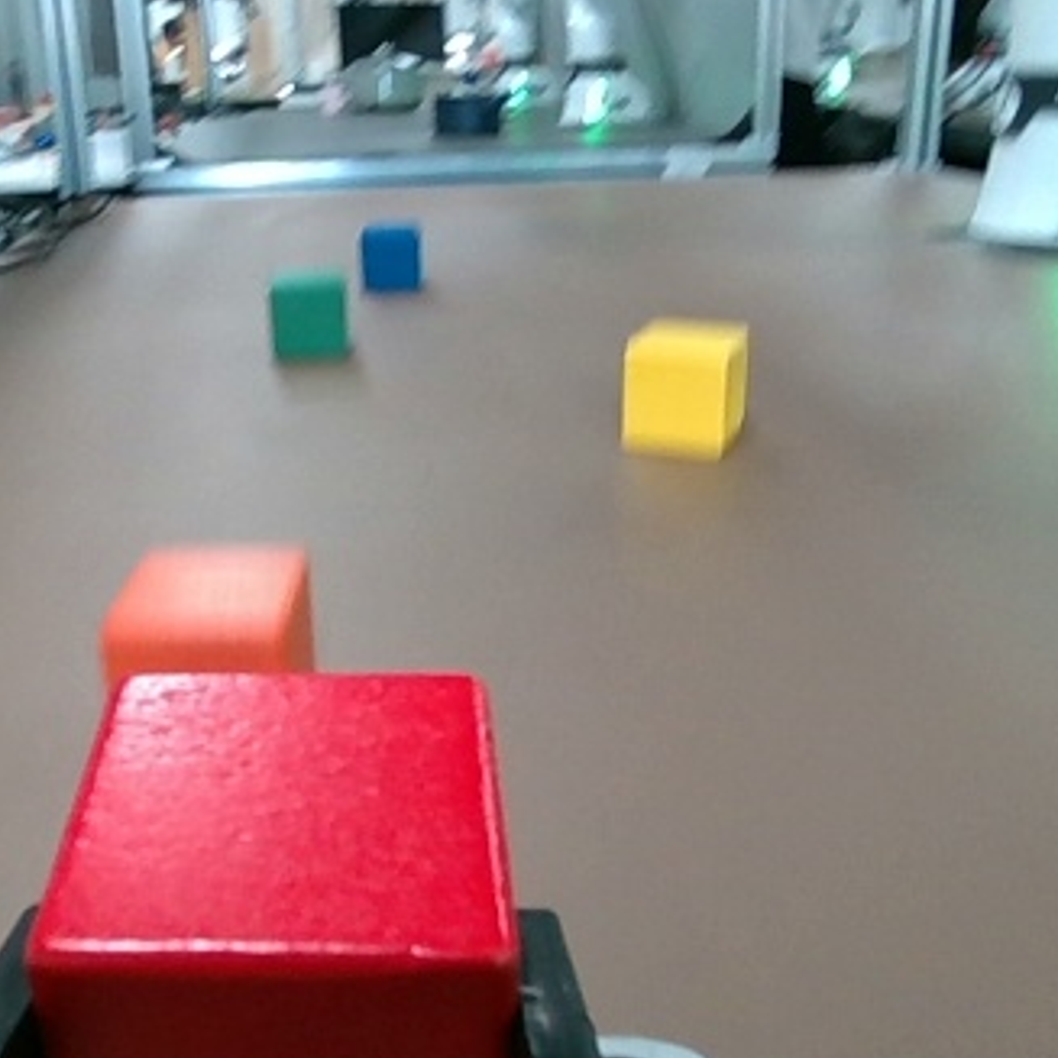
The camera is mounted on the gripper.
### Measure how far the green cube located at x=308, y=299 and the yellow cube located at x=684, y=370 are from each other. Measure in mm.
Roughly 287 millimetres

### What does the yellow cube located at x=684, y=370 measure across? Measure in mm.
Roughly 56 millimetres

### The block located at x=273, y=962 — depth? Measure in mm.
Roughly 128 millimetres

### Roughly how far is the blue cube located at x=389, y=241 from the block located at x=273, y=962 in the actual scene? Measure in mm.
Roughly 913 millimetres

